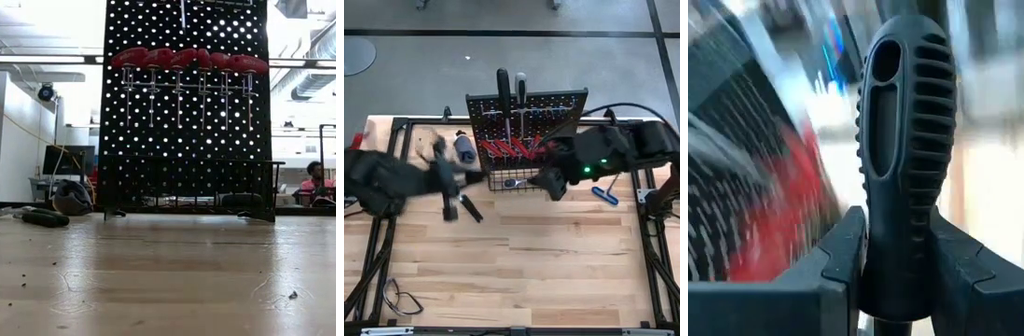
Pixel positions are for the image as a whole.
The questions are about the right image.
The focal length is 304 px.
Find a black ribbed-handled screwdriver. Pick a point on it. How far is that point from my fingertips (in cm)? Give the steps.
Where the fingertips would meet: at (894, 223), depth ≈ 11.0 cm
Black ribbed-handled screwdriver: at (903, 140), depth ≈ 7.9 cm
Forward = object depth − fingertip depth = 7.9 − 11.0 = -3.1 cm
Right of the fingertips ≈ -0.1 cm
Down from the fingertips ≈ -2.7 cm
Straight-line distance = √(forward² + right² + down²) = √((-3.1)² + (-0.1)² + (-2.7)²) = 4.1 cm
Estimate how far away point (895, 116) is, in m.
0.08
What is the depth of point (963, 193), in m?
0.53
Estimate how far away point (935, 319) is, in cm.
8.5
